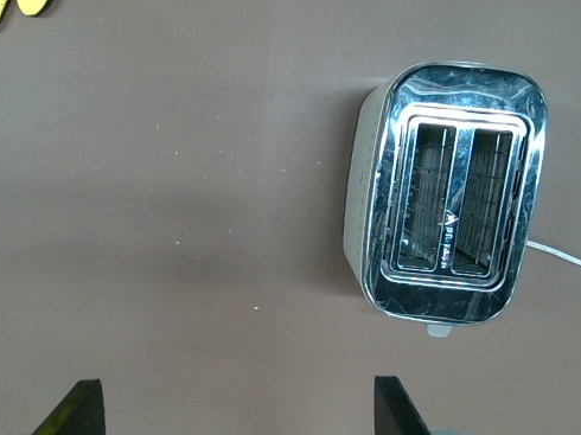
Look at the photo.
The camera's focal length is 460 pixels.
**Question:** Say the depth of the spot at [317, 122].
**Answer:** About 59.8 centimetres

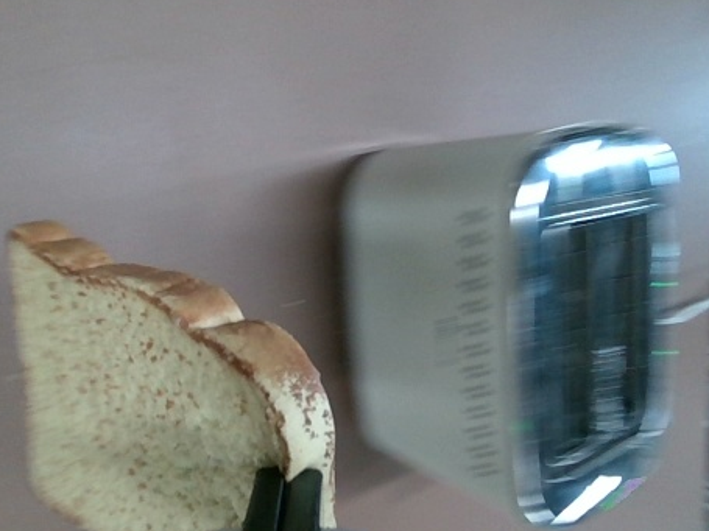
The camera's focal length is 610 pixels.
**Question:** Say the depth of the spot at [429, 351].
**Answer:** About 39.9 centimetres

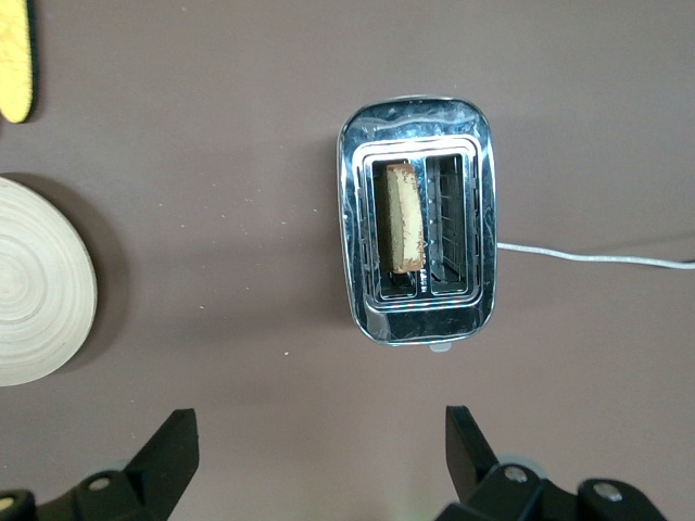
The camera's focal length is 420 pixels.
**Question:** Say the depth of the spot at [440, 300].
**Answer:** About 42.8 centimetres

